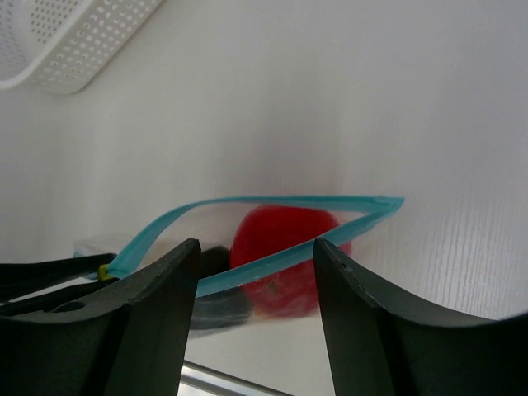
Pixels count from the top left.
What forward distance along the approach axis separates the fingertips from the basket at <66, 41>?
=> around 27.3 centimeters
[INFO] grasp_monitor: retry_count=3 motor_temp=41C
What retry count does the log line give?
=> 3
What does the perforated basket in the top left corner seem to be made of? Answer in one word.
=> Plastic
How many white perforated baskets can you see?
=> One
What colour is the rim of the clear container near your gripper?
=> Light blue
